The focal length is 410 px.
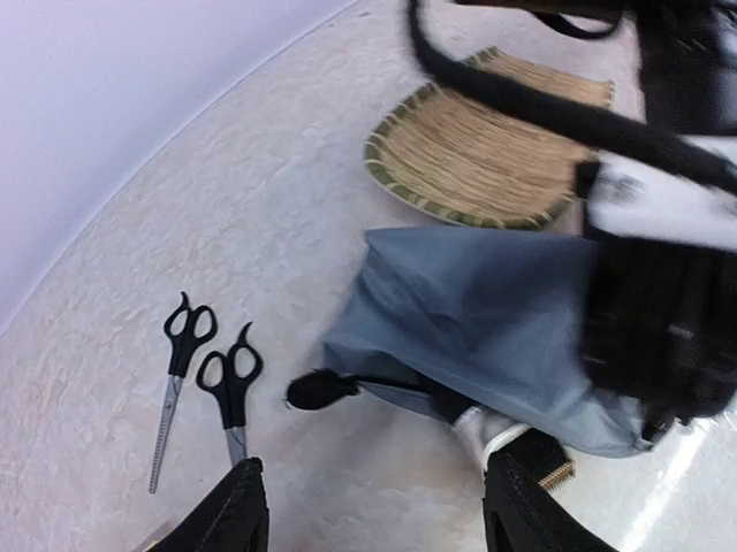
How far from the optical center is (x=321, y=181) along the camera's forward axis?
35.0cm

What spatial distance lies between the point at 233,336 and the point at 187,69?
1.338ft

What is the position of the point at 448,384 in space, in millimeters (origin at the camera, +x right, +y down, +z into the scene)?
(34, 47, 171)

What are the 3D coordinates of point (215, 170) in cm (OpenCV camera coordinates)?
(-16.5, -11.5, 40.8)

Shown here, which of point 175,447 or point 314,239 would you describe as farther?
point 314,239

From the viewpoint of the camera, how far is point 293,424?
0.244 metres

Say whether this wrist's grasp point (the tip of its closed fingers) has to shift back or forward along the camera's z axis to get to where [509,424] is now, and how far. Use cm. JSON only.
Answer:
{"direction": "forward", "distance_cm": 7.5}

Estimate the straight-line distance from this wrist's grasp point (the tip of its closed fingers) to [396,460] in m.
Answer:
0.135

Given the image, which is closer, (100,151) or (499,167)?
(499,167)

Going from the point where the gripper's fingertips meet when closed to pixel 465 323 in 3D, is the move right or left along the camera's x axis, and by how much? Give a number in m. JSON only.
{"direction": "right", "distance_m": 0.042}

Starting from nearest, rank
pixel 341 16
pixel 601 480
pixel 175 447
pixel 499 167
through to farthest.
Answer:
pixel 601 480 → pixel 175 447 → pixel 499 167 → pixel 341 16

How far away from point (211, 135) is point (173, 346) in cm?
27.9

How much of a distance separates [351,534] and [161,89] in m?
0.553

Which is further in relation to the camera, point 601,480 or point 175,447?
point 175,447

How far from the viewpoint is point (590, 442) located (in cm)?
13.5

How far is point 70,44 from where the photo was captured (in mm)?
339

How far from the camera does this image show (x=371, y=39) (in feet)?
1.555

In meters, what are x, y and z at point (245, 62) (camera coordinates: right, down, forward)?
(-0.186, -0.322, 0.534)

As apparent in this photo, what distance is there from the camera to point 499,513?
0.260ft

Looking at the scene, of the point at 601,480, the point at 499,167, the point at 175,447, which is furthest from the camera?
the point at 499,167

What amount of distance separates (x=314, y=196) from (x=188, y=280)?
0.440ft

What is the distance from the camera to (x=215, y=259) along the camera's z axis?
1.106 ft

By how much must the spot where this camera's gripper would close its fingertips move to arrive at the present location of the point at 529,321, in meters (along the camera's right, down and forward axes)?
(0.066, -0.032, 0.068)

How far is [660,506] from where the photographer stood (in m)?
0.158

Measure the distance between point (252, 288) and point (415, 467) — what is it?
0.181m

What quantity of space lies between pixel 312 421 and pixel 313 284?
0.100 m

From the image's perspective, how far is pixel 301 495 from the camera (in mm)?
220
